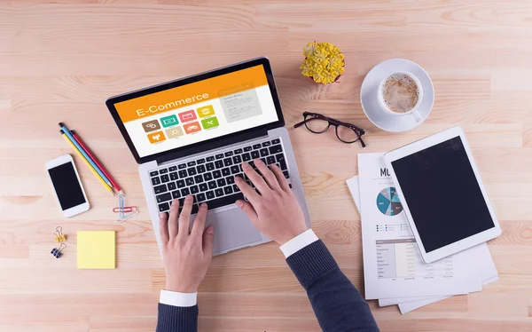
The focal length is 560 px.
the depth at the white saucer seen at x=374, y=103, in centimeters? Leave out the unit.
112.4
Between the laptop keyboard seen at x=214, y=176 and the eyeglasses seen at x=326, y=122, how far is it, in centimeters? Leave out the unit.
25.7
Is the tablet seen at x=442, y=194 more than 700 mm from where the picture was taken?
Yes
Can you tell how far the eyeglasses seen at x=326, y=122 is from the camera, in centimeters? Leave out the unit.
115.0
